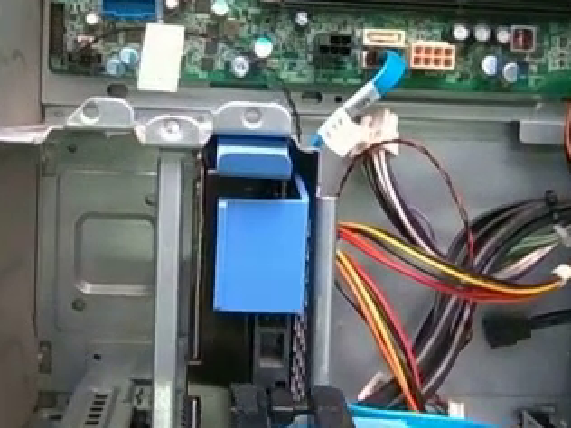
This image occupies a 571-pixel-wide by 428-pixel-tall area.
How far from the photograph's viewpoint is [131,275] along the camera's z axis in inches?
12.57

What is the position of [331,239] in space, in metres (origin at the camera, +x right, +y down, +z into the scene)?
(0.011, 0.006, 0.179)

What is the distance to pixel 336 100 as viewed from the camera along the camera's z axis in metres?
0.316

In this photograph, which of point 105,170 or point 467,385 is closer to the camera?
point 105,170

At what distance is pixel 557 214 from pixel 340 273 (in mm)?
89

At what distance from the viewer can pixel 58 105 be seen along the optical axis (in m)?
0.295

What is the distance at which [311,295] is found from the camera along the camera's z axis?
0.590ft

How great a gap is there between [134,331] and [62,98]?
0.355 feet

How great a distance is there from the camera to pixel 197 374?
17.2cm

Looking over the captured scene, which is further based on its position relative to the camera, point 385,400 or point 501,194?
point 501,194

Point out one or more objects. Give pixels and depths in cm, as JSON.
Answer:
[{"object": "disk", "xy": [257, 253], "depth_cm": 16.5}]

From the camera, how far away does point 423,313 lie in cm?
33.1

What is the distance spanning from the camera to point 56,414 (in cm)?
30.0

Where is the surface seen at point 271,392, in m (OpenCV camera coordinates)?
(-0.003, 0.042, 0.172)

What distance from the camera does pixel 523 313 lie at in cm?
34.1

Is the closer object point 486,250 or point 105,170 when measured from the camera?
point 486,250

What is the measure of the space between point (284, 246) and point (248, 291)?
0.013 metres
